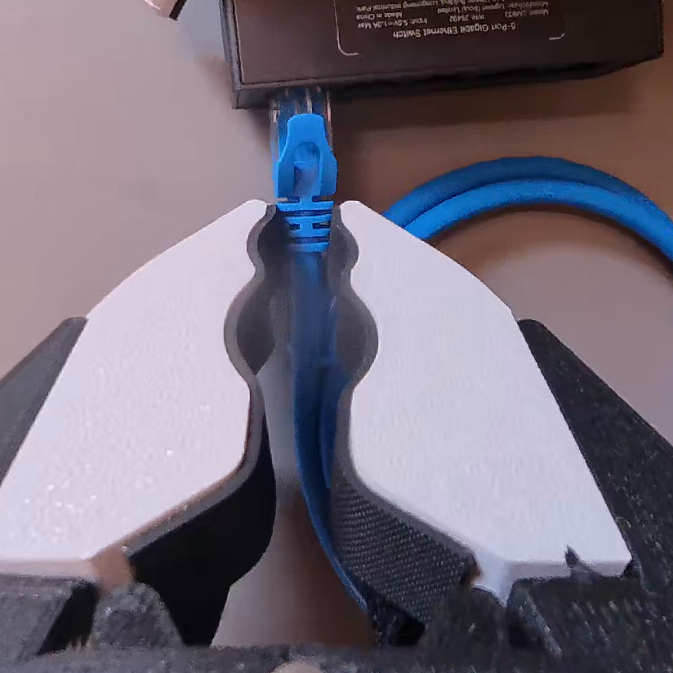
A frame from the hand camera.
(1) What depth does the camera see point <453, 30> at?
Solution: Relative to the camera, point <453, 30> sits at a depth of 0.115 m.
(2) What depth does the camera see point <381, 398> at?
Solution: Relative to the camera, point <381, 398> sits at a depth of 0.084 m.
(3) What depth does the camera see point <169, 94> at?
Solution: Relative to the camera, point <169, 94> sits at a depth of 0.134 m.
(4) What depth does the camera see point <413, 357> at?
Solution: Relative to the camera, point <413, 357> sits at a depth of 0.090 m.
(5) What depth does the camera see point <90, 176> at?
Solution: Relative to the camera, point <90, 176> sits at a depth of 0.134 m.
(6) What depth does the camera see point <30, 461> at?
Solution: Relative to the camera, point <30, 461> sits at a depth of 0.074 m.
